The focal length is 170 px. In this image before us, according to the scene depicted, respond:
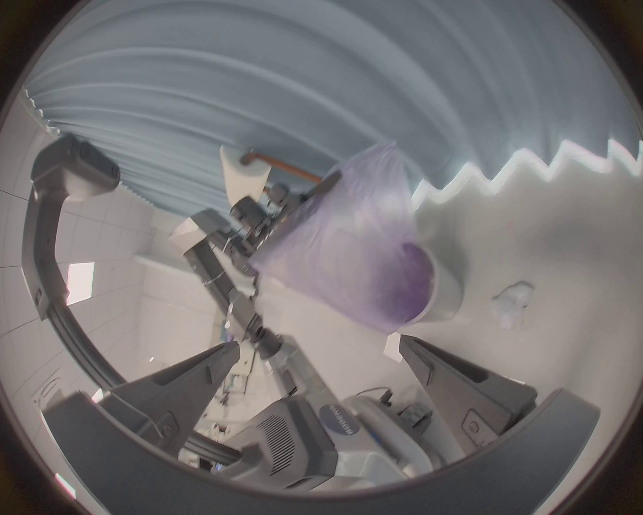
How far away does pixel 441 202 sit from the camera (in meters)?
0.558

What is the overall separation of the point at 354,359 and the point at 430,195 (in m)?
0.771

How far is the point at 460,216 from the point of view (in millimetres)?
484

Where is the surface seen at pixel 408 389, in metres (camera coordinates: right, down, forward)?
(0.287, 0.436, 0.453)

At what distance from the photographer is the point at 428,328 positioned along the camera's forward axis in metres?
0.485

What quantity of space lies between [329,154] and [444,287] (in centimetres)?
54.0

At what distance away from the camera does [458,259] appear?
46.4 cm

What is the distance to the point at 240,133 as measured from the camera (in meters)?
0.548

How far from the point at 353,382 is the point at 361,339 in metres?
0.198

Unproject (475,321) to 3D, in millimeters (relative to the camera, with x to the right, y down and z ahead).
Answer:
(423, 174, 364)

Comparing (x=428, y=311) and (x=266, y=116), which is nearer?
(x=428, y=311)

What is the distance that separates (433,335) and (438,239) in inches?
12.76

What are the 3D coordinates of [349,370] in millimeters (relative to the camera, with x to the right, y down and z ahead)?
(124, 513, 704)

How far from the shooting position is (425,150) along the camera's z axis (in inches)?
18.06

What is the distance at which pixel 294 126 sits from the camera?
472mm

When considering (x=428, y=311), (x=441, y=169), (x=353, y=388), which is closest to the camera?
(x=428, y=311)

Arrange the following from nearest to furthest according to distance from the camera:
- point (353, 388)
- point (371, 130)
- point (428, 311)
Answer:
point (428, 311) → point (371, 130) → point (353, 388)

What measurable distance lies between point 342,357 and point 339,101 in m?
0.982

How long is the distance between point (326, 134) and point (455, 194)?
502mm

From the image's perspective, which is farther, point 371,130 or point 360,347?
point 360,347

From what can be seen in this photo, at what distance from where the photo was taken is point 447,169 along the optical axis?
0.504 metres

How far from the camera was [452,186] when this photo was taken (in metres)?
0.526
